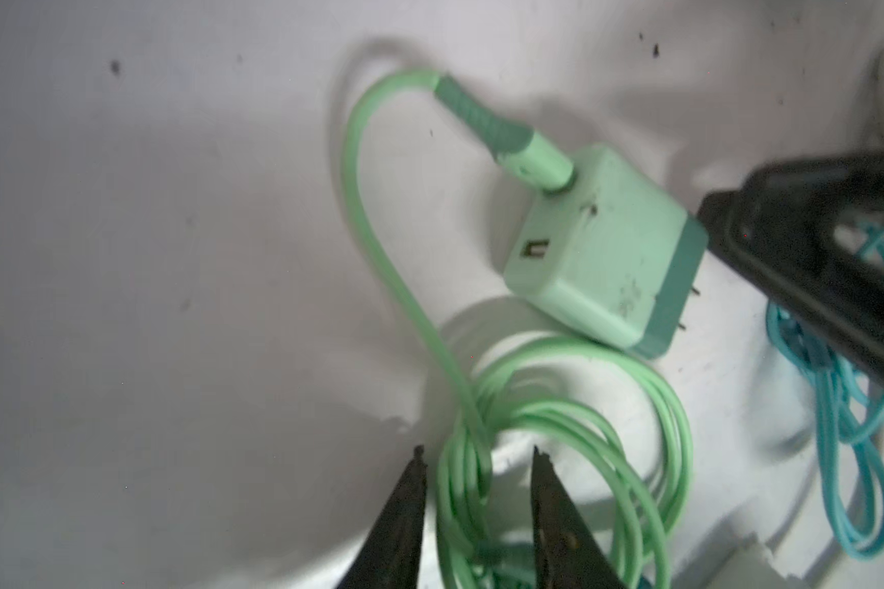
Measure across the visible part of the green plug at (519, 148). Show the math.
True span ≈ 4.1 cm
Opposite edges: (435, 88), (568, 184)
Span in the image = √((568 - 435)² + (184 - 88)²) = 164 px
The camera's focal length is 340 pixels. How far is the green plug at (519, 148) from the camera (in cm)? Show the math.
Depth = focal length · true span / span in the image = 340 · 4.1 / 164 = 8.5 cm
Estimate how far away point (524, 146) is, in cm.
8.4
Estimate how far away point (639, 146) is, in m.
0.114
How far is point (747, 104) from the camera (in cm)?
13.4
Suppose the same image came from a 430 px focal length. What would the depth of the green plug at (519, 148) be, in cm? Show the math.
Depth = focal length · true span / span in the image = 430 · 4.1 / 164 = 10.7 cm
